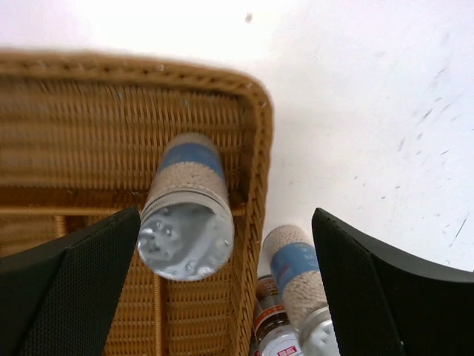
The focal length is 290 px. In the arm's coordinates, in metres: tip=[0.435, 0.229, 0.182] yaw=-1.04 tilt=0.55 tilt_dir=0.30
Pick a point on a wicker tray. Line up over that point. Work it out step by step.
Wicker tray: pixel (89, 122)
Going straight down, the gripper lands at: (219, 189)
Offset right in the image ~ -0.115 m
Offset up in the image ~ 0.023 m
Image right, in the arm's axes = (cos(yaw), sin(yaw)) = (cos(-1.04), sin(-1.04)) = (0.506, -0.862)
Image up, in the arm's axes = (-sin(yaw), cos(yaw)) = (0.862, 0.506)
Move = offset right * image right + offset up * image up = -0.115 * (0.506, -0.862) + 0.023 * (0.862, 0.506) = (-0.038, 0.111) m
Target = tip + move = (0.435, 0.229) + (-0.038, 0.111) = (0.397, 0.340) m
Distance to move = sqrt((-0.038)**2 + 0.111**2) = 0.117 m
Lined up before the move (within 0.02 m)? 0.117 >= 0.02, so no
